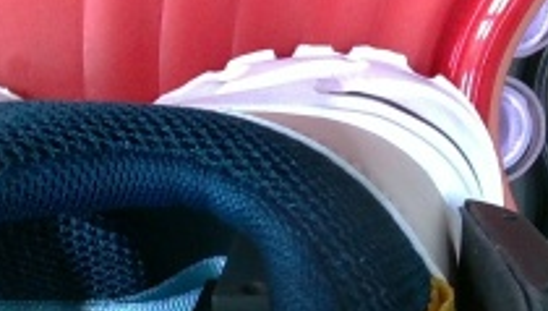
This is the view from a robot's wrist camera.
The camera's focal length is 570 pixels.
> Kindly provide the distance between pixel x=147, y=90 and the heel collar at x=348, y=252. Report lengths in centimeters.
Roughly 9.9 centimeters in a straight line.
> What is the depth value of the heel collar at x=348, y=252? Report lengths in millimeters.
Estimated at 78 millimeters.
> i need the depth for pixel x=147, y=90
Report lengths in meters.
The depth is 0.161 meters.
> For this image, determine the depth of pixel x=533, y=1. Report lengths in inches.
Maybe 5.9 inches.
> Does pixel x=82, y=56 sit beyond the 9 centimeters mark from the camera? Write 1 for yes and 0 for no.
1
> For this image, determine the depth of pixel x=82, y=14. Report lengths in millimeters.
It's roughly 155 millimeters from the lens.
